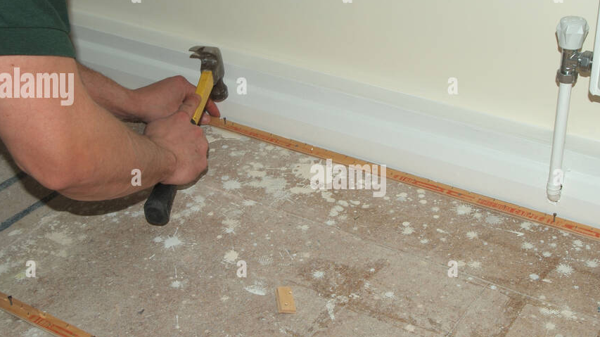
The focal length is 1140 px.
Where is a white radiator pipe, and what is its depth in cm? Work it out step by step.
Location: (565, 84)
Edges: (552, 200), (576, 16)
Apparent span = √((576 − 552)² + (200 − 16)²) = 186 px
Actual span ≈ 24.8 cm
Depth = focal length × actual span ÷ apparent span = 1140 × 24.8 ÷ 186 = 152.0 cm
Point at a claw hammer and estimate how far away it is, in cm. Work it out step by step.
Location: (204, 92)
Edges: (152, 224), (219, 50)
Apparent span = √((219 − 152)² + (224 − 50)²) = 186 px
Actual span ≈ 30.1 cm
Depth = focal length × actual span ÷ apparent span = 1140 × 30.1 ÷ 186 = 184.5 cm
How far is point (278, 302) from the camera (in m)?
1.536
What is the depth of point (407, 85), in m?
1.763
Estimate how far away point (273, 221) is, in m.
1.694
